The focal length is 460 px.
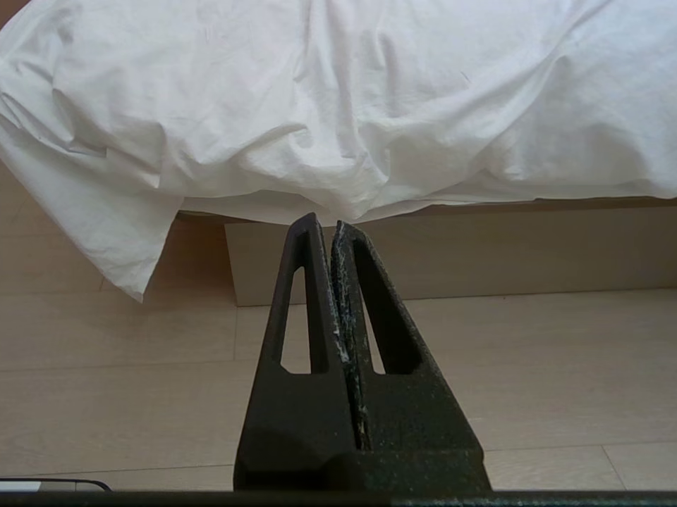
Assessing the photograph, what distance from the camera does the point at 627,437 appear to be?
2.609 ft

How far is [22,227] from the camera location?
3.567ft

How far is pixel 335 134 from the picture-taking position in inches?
21.44

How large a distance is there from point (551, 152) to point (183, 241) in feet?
2.66

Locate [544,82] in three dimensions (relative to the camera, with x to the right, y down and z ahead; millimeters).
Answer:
(235, -196, 546)

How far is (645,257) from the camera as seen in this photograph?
0.97 meters

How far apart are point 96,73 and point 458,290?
76.7 centimetres

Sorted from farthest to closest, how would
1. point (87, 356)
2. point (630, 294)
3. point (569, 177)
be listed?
1. point (630, 294)
2. point (87, 356)
3. point (569, 177)

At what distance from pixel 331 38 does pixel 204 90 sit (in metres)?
0.16

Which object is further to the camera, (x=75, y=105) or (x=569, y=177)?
(x=569, y=177)

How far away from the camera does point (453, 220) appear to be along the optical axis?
2.752 ft

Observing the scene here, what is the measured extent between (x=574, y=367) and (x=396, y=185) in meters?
0.54

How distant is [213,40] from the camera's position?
20.16 inches

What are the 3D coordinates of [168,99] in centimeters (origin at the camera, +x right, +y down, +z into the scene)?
(-19.0, -17.1, 49.1)

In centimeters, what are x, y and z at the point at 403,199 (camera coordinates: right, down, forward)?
(8.6, -7.3, 63.2)

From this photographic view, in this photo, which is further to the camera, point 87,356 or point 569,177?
point 87,356

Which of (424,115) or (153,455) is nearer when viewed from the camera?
(424,115)

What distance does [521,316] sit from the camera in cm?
96.5

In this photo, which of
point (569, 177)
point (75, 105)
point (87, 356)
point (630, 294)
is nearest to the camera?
point (75, 105)

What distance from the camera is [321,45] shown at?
1.743 feet

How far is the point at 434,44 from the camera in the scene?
0.53 meters

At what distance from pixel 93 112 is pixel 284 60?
0.740ft

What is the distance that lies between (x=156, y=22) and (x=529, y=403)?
0.82m
